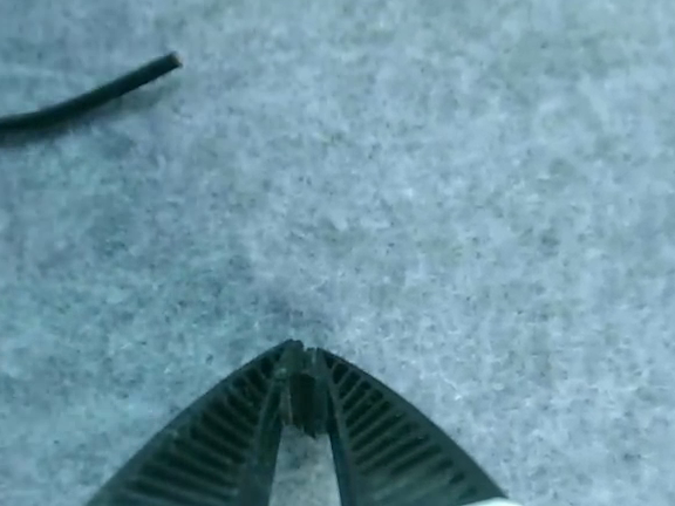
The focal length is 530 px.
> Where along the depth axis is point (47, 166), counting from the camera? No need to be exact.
That's 0.14 m.
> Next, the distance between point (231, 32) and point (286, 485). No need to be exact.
About 0.12 m.
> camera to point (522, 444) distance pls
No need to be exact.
It's 0.12 m away.
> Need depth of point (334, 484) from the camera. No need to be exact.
The camera is 0.13 m from point (334, 484).
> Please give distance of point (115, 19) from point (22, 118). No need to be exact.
Approximately 0.04 m.
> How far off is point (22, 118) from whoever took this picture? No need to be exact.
It's 0.14 m away.
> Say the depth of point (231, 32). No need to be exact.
0.14 m from the camera.
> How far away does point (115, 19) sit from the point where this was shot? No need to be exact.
The depth is 0.14 m.
